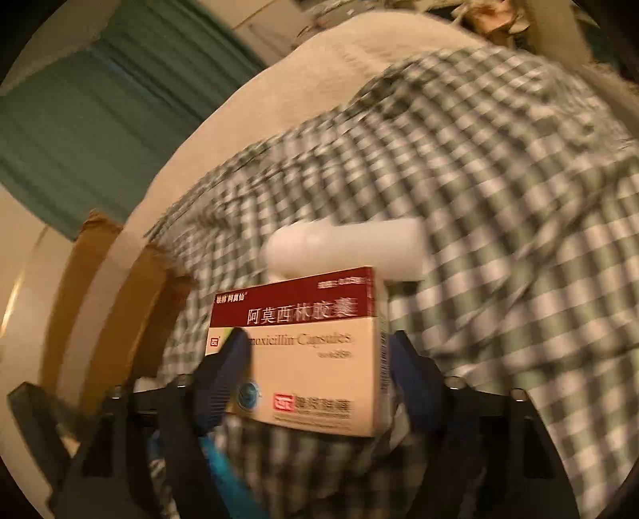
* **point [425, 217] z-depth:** 128 millimetres
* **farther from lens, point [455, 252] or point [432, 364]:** point [455, 252]
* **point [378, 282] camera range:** 106 millimetres
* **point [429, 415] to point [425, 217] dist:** 103 millimetres
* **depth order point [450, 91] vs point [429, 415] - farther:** point [450, 91]
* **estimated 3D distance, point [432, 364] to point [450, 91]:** 177 millimetres
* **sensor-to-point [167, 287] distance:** 224 millimetres
